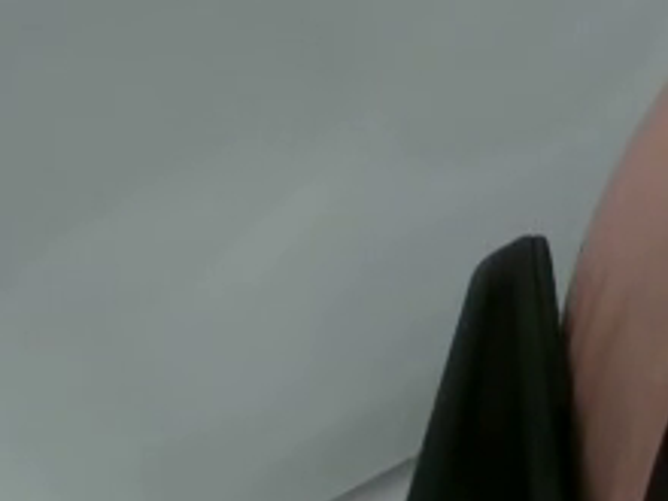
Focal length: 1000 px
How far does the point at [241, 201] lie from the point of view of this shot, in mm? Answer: 277 millimetres.
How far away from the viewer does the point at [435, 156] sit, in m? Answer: 0.305 metres.
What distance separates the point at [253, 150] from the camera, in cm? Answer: 26.2 centimetres.
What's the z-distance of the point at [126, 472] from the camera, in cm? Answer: 36.8 centimetres.
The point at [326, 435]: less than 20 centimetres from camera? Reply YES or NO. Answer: NO.
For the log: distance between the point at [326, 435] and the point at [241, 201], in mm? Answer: 186 millimetres.
